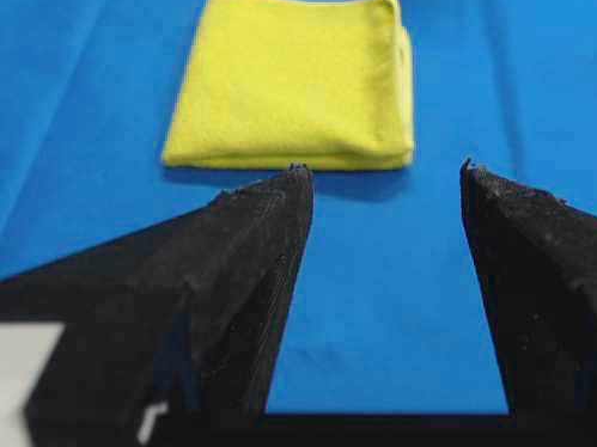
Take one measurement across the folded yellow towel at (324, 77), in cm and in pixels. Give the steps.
Actual size ≈ 14.3 cm
Edges: (183, 77), (412, 77)
Apparent size = 412 − 183 = 229 px
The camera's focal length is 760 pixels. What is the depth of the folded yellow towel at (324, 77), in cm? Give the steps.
Distance = focal length × actual size / apparent size = 760 × 14.3 / 229 = 47.5 cm
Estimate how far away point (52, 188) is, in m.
0.42
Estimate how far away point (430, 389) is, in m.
0.35
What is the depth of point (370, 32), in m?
0.49
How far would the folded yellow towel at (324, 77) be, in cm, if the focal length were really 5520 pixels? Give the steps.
Distance = focal length × actual size / apparent size = 5520 × 14.3 / 229 = 344.7 cm
